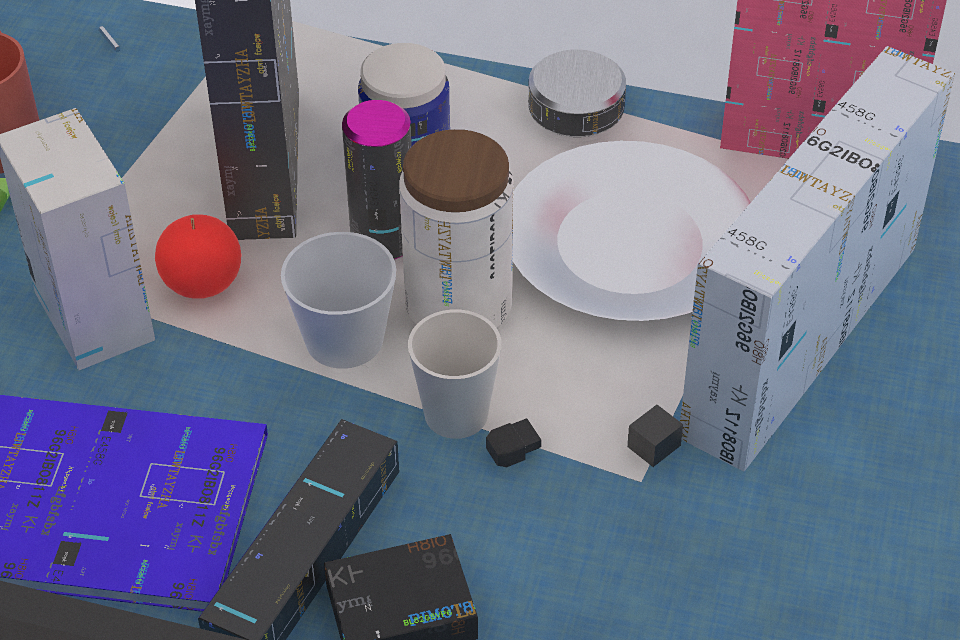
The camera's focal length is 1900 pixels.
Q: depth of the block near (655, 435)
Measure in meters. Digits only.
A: 1.39
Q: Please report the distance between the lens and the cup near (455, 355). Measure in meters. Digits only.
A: 1.43
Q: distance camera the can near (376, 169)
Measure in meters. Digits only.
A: 1.47
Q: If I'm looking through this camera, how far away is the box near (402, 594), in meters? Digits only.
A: 1.29
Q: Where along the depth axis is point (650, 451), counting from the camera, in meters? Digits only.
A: 1.40
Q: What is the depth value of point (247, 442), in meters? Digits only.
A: 1.41
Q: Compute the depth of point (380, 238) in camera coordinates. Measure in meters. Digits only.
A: 1.53
